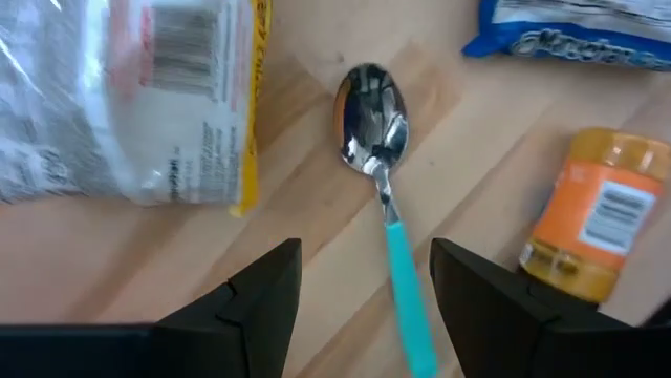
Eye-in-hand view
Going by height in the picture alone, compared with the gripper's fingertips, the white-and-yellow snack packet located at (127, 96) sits higher.
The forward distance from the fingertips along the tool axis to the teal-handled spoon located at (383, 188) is 8.0 centimetres.
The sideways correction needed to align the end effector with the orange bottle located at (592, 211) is 11.9 centimetres to the right.
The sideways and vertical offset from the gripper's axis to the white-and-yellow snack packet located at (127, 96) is 8.3 centimetres to the left and 4.7 centimetres up.
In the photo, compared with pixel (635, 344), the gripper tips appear higher.
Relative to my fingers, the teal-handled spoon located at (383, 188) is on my right.
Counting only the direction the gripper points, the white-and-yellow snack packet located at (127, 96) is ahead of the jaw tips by 2.3 centimetres.
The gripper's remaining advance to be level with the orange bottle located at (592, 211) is 6.1 centimetres.
